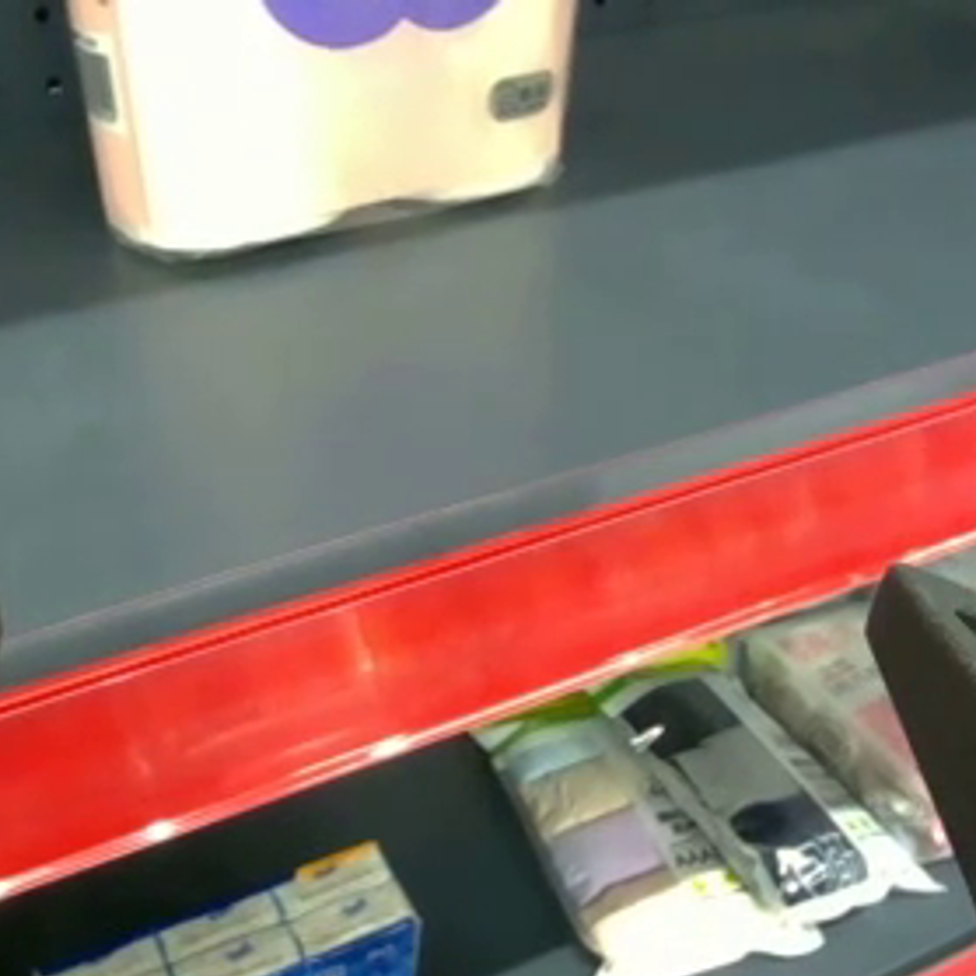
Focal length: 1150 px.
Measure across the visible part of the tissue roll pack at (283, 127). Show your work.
True size ≈ 15.1 cm
Opposite edges: (92, 127), (561, 127)
Apparent size = 561 - 92 = 469 px
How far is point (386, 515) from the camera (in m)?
0.26
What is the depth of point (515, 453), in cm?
27.4
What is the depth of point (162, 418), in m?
0.29
